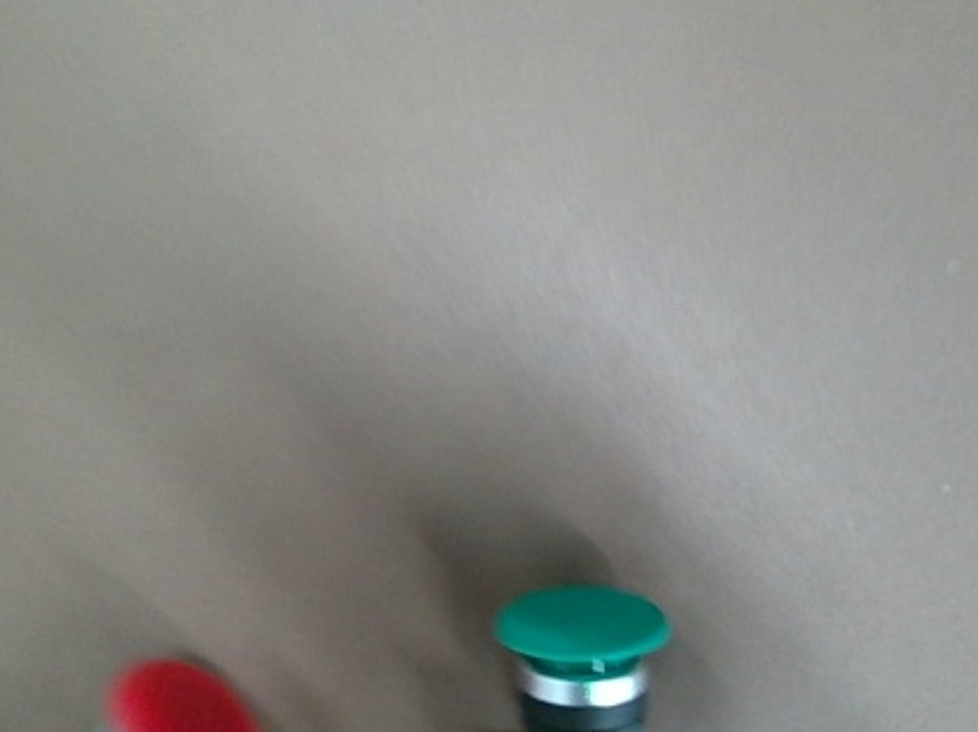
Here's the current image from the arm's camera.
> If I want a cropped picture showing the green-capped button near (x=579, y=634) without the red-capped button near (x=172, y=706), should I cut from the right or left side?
left
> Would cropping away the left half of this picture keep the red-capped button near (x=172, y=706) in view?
no
